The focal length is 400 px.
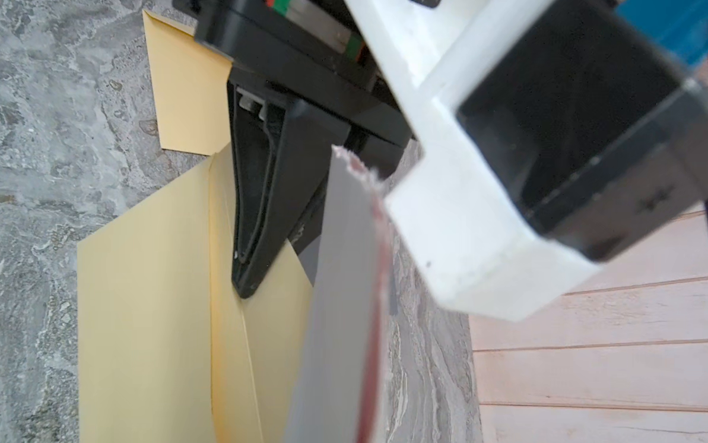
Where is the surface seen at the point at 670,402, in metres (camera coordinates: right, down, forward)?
(0.388, 0.209, 0.486)

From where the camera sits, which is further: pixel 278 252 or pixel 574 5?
pixel 278 252

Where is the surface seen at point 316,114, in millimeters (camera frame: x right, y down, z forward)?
(-11, -28, 119)

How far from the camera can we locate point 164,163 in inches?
12.24

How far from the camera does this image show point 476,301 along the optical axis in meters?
0.07

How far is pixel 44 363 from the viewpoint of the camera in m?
0.22

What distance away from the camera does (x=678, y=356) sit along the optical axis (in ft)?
1.61

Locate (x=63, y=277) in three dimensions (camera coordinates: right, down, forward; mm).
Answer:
(-184, 33, 241)

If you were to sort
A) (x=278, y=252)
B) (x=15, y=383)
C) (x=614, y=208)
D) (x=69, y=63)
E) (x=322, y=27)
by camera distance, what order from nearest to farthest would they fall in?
1. (x=614, y=208)
2. (x=322, y=27)
3. (x=278, y=252)
4. (x=15, y=383)
5. (x=69, y=63)

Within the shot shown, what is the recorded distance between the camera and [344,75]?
0.394 ft

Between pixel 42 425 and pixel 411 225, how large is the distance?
0.849ft

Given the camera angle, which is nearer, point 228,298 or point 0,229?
point 228,298

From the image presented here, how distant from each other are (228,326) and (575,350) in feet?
1.81

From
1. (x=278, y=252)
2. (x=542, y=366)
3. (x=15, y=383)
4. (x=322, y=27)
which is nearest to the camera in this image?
(x=322, y=27)

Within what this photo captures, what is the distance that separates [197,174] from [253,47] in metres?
0.09

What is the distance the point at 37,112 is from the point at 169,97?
3.73 inches

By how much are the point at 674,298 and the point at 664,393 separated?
0.362ft

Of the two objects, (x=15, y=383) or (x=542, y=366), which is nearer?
(x=15, y=383)

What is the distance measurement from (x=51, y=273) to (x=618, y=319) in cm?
62.3

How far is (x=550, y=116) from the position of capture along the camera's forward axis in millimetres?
66

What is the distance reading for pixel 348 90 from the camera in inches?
4.81

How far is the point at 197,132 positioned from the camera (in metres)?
0.34

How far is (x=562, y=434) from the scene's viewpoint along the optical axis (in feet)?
1.79
